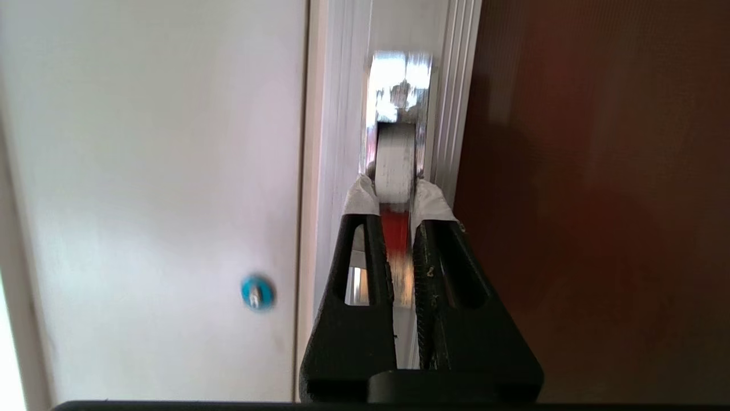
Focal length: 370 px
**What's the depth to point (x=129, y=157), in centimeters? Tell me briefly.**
Measured from the camera, point (x=129, y=157) is 45.0 cm away.

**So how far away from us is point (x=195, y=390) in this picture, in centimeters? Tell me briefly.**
The estimated depth of point (x=195, y=390) from the camera is 55.5 cm.

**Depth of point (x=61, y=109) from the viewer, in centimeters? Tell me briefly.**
From the lens, point (x=61, y=109) is about 44.9 cm away.

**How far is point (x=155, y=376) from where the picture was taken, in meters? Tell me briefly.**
Measured from the camera, point (x=155, y=376) is 0.552 m away.

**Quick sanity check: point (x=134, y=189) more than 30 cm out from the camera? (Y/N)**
Y.

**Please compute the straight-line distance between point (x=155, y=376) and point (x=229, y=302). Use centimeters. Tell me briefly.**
The straight-line distance between point (x=155, y=376) and point (x=229, y=302) is 20.3 cm.

